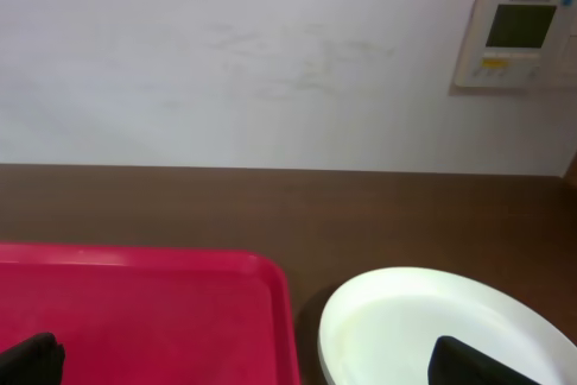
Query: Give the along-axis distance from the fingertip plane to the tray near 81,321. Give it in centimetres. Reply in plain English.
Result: About 18.1 centimetres.
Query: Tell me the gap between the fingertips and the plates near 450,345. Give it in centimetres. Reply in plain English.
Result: Close to 4.8 centimetres.
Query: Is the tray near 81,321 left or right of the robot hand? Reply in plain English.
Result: left
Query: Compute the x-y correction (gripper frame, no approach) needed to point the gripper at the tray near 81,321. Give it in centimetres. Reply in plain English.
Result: Shift 13.6 centimetres left and 14.4 centimetres down.
